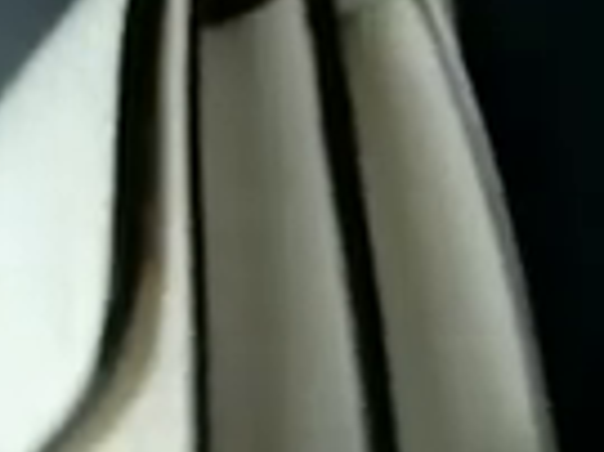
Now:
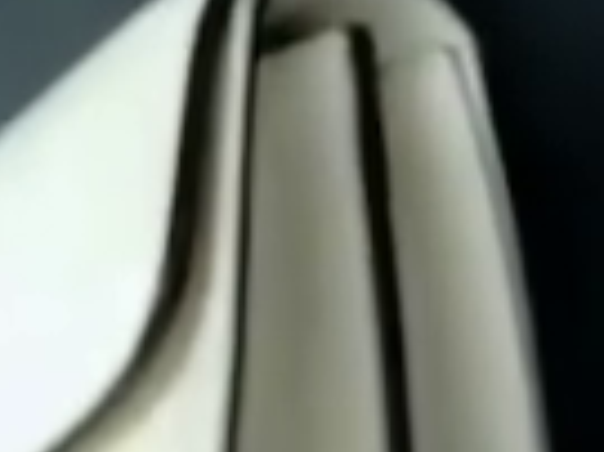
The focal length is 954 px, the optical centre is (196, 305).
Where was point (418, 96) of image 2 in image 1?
moved
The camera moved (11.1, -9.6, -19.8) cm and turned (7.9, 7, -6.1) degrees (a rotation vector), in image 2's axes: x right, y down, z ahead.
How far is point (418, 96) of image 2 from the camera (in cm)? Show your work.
Match in image 1: it moved, so can't triangulate
Estimated depth: about 14.1 cm
